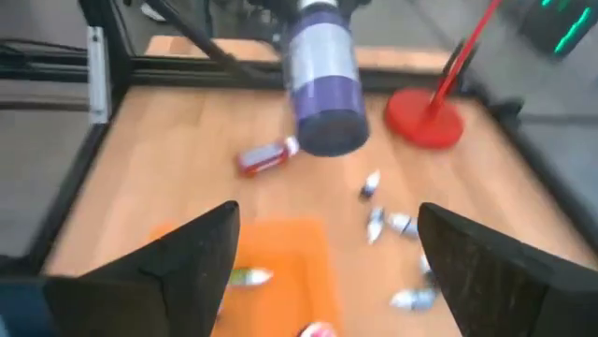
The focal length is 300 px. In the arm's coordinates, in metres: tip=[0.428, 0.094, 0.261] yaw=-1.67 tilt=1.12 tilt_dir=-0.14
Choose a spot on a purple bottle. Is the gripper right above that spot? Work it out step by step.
Purple bottle: pixel (322, 79)
Going straight down, the gripper lands: below the picture
Gap right in the picture: about -0.003 m
Gap up in the picture: about 0.059 m
Picture right, in the arm's axes = (cos(yaw), sin(yaw)) = (cos(-1.67), sin(-1.67)) = (-0.099, -0.995)
Picture up, in the arm's axes = (-sin(yaw), cos(yaw)) = (0.995, -0.099)
Move = gap right * picture right + gap up * picture up = -0.003 * (-0.099, -0.995) + 0.059 * (0.995, -0.099) = (0.059, -0.003) m
New position = tip + move = (0.428, 0.094) + (0.059, -0.003) = (0.487, 0.091) m
Length of the move = sqrt(0.059^2 + (-0.003)^2) = 0.059 m
Lined up (within 0.02 m)? 0.059 >= 0.02, so no
